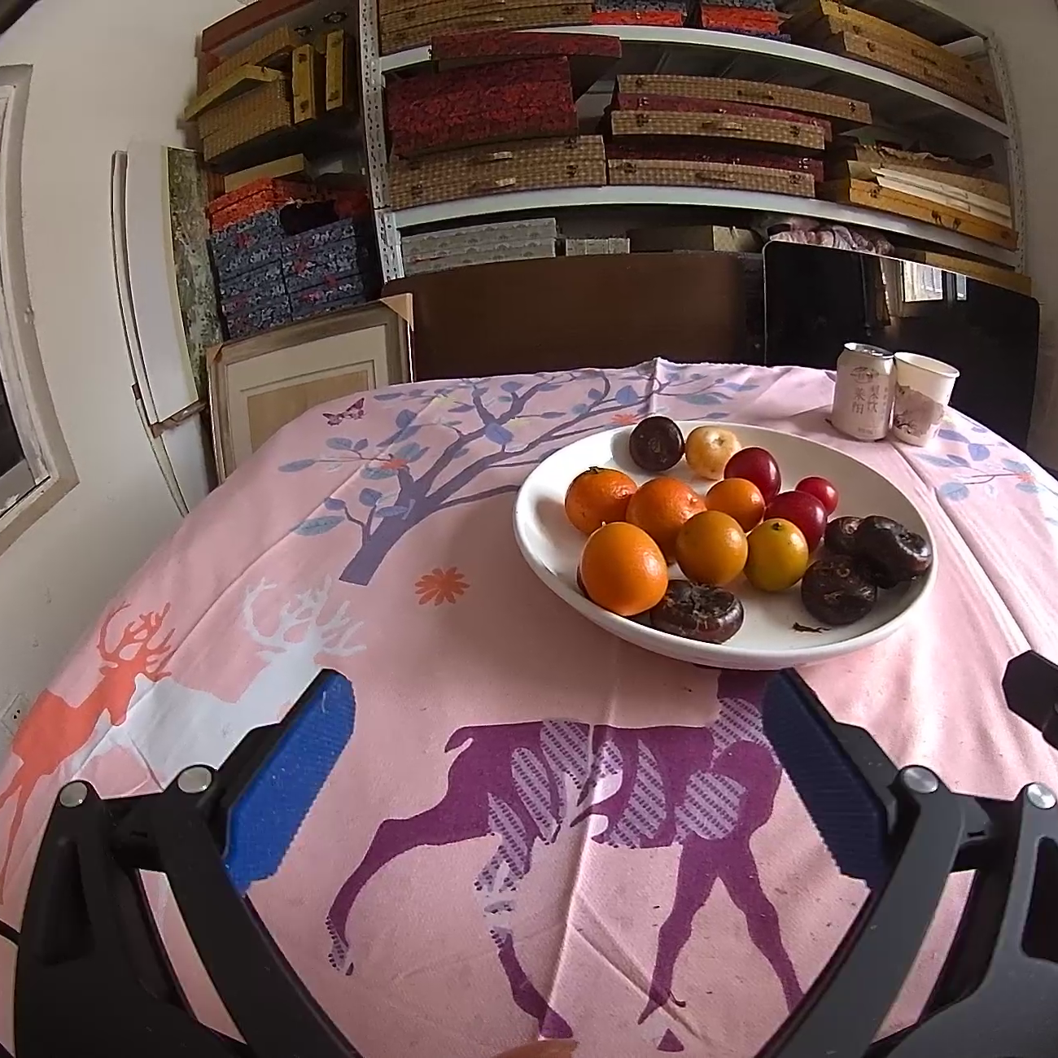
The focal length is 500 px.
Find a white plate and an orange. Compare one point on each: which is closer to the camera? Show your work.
White plate: pixel (797, 461), depth ≈ 35.5 cm
Orange: pixel (620, 570), depth ≈ 20.5 cm
Depths: 20.5 < 35.5
Answer: orange
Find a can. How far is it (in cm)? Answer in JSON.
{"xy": [864, 369], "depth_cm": 39.7}
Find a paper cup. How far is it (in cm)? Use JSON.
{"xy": [923, 383], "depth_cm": 37.5}
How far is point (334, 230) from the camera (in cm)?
109.0
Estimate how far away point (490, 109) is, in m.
0.804
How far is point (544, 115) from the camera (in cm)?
81.4
